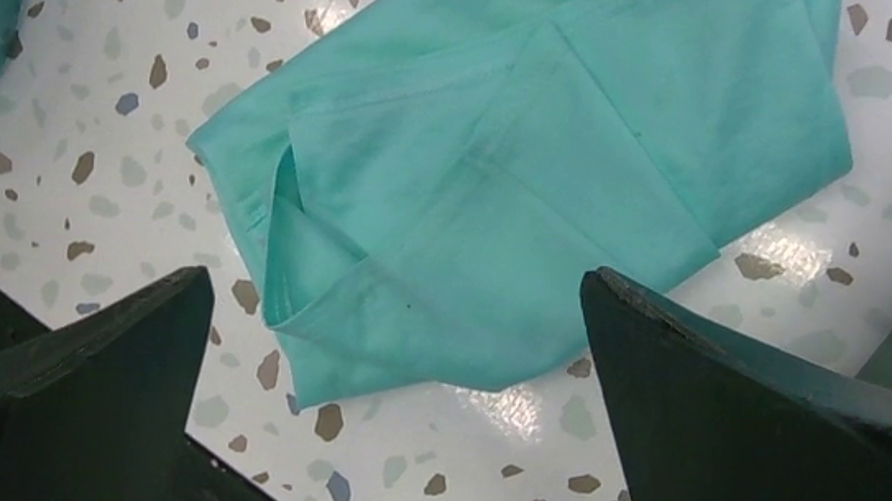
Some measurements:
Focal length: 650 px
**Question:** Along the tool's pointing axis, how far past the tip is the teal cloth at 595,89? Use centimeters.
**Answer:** Approximately 13.2 centimeters.

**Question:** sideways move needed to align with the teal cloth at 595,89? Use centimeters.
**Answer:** Something like 8.5 centimeters to the right.

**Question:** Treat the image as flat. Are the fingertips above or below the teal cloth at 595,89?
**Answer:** The fingertips appear below the teal cloth at 595,89 in the image.

